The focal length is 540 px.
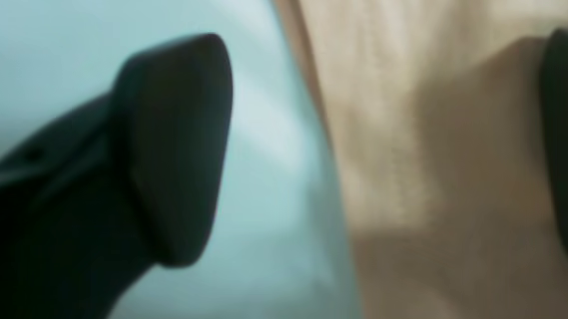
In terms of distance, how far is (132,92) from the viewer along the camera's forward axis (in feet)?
0.275

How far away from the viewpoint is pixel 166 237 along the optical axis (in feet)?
0.304

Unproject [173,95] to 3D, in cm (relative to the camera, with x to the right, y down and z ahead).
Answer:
(-1.7, -1.1, 9.3)

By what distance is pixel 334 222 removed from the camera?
0.140 meters

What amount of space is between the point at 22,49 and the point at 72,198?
0.335 ft

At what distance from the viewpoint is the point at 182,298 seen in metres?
0.170

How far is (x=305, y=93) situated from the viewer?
0.133m

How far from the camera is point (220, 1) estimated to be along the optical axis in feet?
0.438

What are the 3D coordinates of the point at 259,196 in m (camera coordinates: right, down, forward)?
(-0.005, 0.009, 0.146)

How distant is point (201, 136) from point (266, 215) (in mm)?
49

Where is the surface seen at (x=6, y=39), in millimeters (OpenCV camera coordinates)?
(-75, -34, 166)

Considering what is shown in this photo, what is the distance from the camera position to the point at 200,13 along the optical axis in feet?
0.448

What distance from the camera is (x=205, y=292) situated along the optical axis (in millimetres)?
165

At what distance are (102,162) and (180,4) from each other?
67 millimetres

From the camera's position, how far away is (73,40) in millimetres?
155
